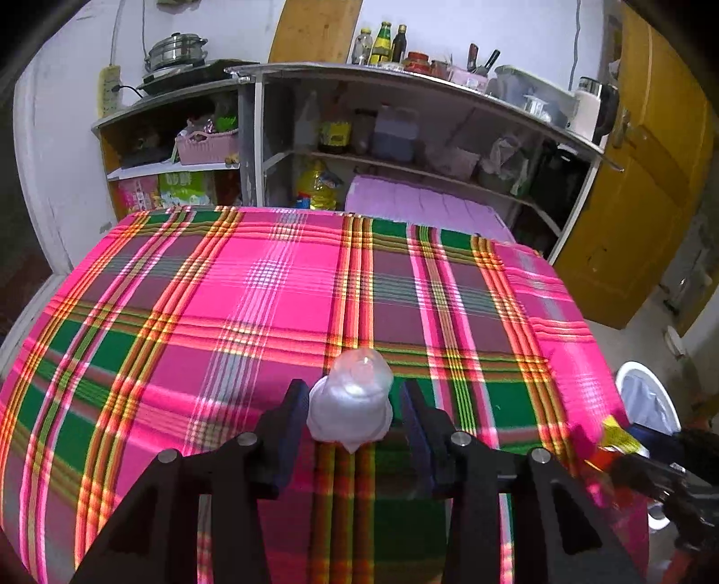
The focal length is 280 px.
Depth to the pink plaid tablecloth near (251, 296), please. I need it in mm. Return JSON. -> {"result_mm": 196}
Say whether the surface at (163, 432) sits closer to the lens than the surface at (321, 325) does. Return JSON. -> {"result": true}
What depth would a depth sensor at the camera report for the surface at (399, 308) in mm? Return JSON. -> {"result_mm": 206}
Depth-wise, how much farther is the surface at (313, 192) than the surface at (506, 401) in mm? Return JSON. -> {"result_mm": 867}
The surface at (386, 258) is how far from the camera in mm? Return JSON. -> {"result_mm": 250}
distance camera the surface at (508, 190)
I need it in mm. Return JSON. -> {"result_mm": 886}
